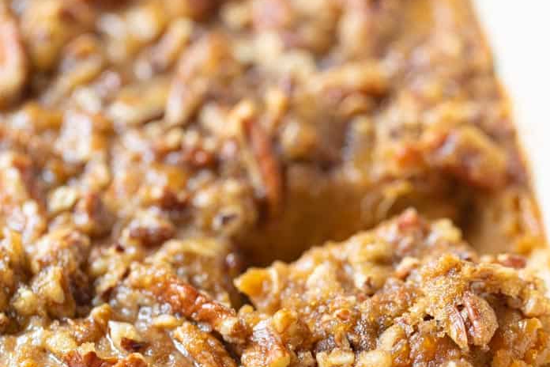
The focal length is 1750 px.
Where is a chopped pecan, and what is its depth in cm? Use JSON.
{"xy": [186, 300], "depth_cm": 36.8}
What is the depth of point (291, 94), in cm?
42.7
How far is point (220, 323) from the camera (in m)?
0.36
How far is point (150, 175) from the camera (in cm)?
40.5
